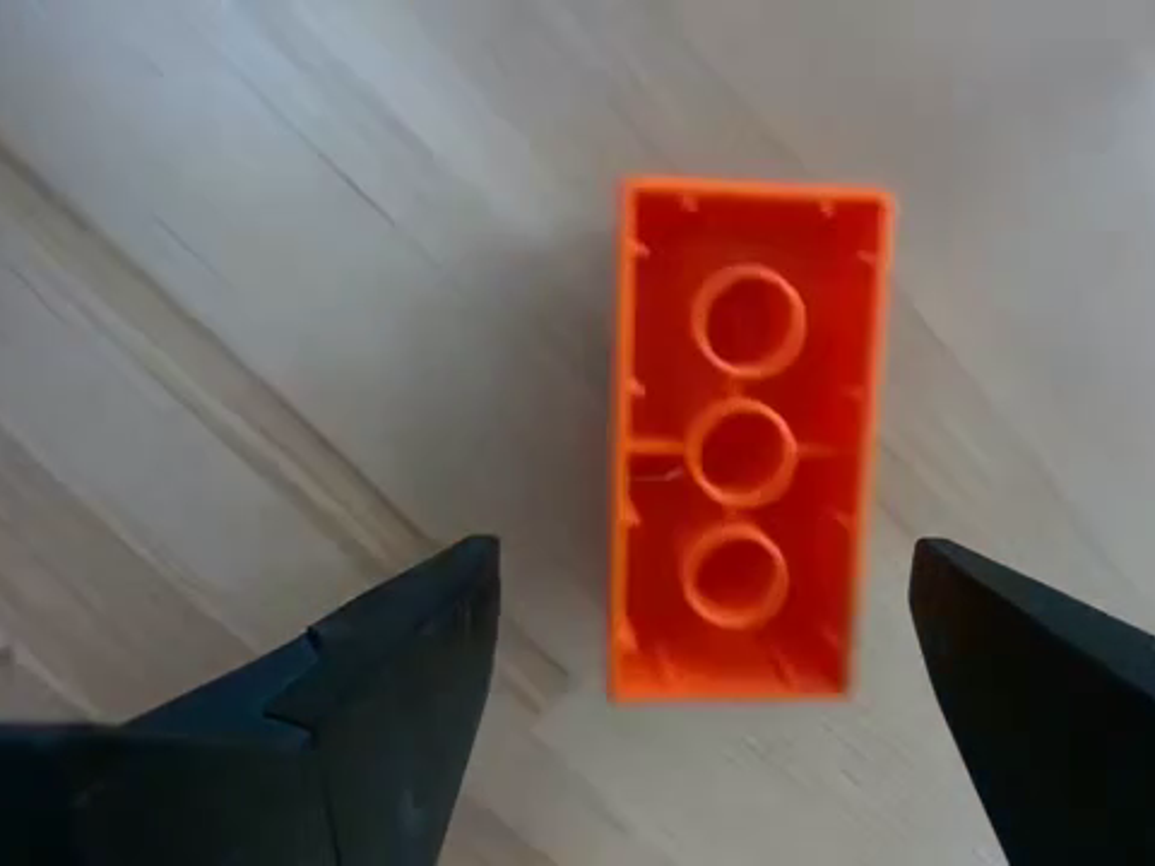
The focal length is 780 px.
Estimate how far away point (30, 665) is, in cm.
11.4
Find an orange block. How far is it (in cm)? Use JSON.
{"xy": [754, 261], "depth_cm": 9.3}
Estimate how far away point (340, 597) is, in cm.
11.5
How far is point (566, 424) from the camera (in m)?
0.11
